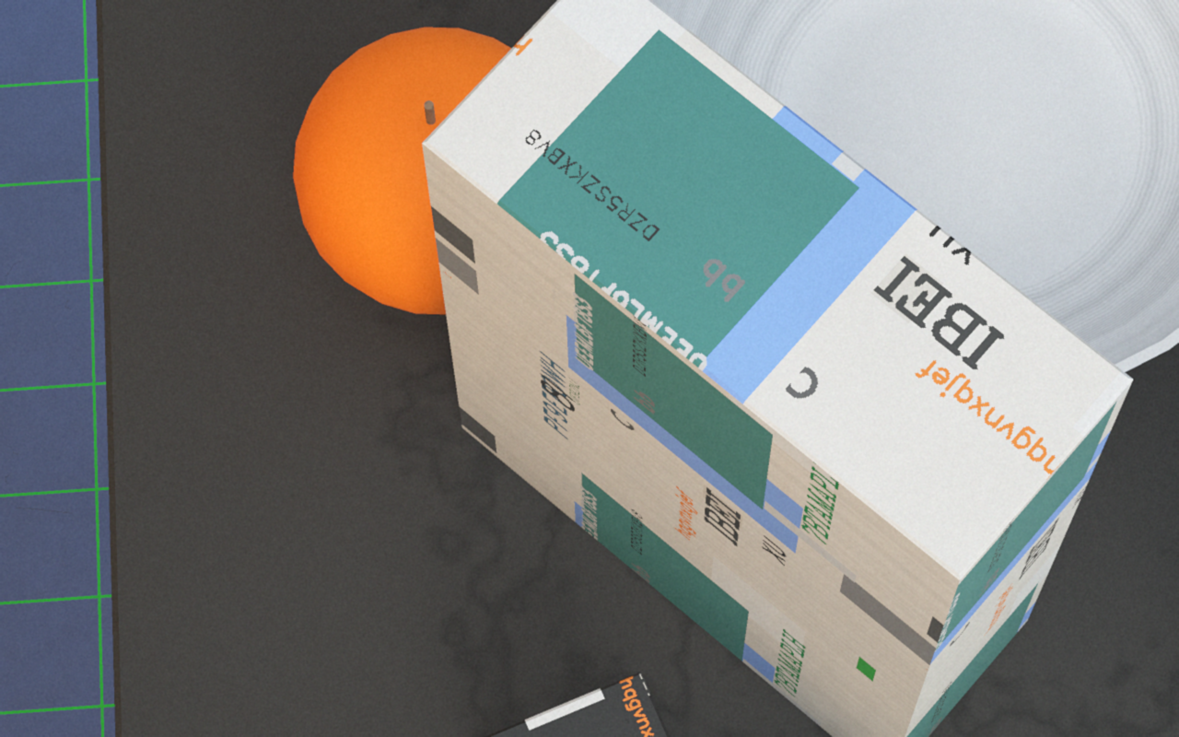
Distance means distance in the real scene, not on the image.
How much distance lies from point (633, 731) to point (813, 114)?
0.193m

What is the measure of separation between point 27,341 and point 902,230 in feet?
3.989

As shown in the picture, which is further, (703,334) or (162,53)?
(162,53)

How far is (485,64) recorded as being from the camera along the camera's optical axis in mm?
916

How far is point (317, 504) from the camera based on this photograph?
946 mm

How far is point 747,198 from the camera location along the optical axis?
75.3 cm

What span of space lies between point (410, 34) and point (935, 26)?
155 mm

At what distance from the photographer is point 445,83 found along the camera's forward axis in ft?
2.985

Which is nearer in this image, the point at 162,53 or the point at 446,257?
the point at 446,257

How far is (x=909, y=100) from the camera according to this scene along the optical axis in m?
0.978

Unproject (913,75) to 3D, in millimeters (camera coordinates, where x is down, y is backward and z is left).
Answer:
(-82, -980, -90)

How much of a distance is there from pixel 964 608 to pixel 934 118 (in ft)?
0.772

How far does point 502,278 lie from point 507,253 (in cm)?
2.1

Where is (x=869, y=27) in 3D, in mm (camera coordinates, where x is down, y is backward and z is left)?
(-95, -985, -78)

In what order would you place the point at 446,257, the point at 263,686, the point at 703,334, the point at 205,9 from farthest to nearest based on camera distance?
the point at 205,9
the point at 263,686
the point at 446,257
the point at 703,334

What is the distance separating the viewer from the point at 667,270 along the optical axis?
74.8cm

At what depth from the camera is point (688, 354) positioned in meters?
0.742

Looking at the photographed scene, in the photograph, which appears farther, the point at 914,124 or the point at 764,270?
the point at 914,124

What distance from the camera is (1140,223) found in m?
0.961

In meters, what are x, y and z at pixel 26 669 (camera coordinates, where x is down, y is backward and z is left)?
(0.158, -1.851, 0.296)

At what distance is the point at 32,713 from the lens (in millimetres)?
1843

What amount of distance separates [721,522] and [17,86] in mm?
1194

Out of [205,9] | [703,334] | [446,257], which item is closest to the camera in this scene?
[703,334]
